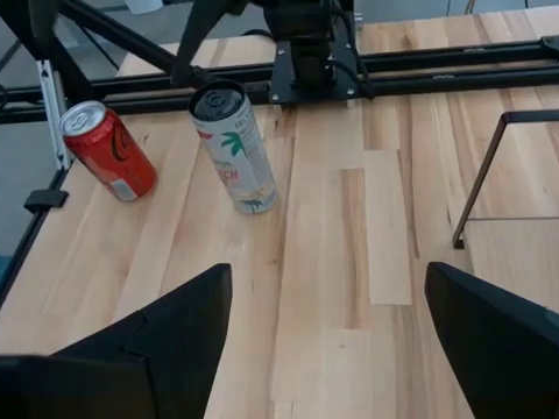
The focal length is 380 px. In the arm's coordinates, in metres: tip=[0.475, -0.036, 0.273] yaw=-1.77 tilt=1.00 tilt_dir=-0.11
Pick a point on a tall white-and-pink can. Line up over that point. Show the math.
Tall white-and-pink can: at (233, 148)
Going straight down, the gripper lands at: (353, 418)
Error right in the picture ≈ -0.095 m
Error up in the picture ≈ 0.218 m
Picture right, in the arm's axes = (cos(yaw), sin(yaw)) = (cos(-1.77), sin(-1.77)) = (-0.198, -0.980)
Picture up, in the arm's axes = (-sin(yaw), cos(yaw)) = (0.980, -0.198)
Move = error right · picture right + error up · picture up = -0.095 · (-0.198, -0.980) + 0.218 · (0.980, -0.198) = (0.232, 0.050) m
Goal = tip + move = (0.475, -0.036) + (0.232, 0.050) = (0.707, 0.014) m
Length of the move = √(0.232² + 0.050²) = 0.237 m
Lined up before moving (within 0.02 m)? 0.237 ≥ 0.02, so no
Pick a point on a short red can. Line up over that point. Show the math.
Short red can: at (108, 149)
Going straight down, the gripper lands at: (353, 418)
Error right in the picture ≈ -0.257 m
Error up in the picture ≈ 0.268 m
Picture right, in the arm's axes = (cos(yaw), sin(yaw)) = (cos(-1.77), sin(-1.77)) = (-0.198, -0.980)
Picture up, in the arm's axes = (-sin(yaw), cos(yaw)) = (0.980, -0.198)
Move = error right · picture right + error up · picture up = -0.257 · (-0.198, -0.980) + 0.268 · (0.980, -0.198) = (0.314, 0.199) m
Goal = tip + move = (0.475, -0.036) + (0.314, 0.199) = (0.789, 0.163) m
Length of the move = √(0.314² + 0.199²) = 0.372 m
Lined up before moving (within 0.02 m)? 0.372 ≥ 0.02, so no
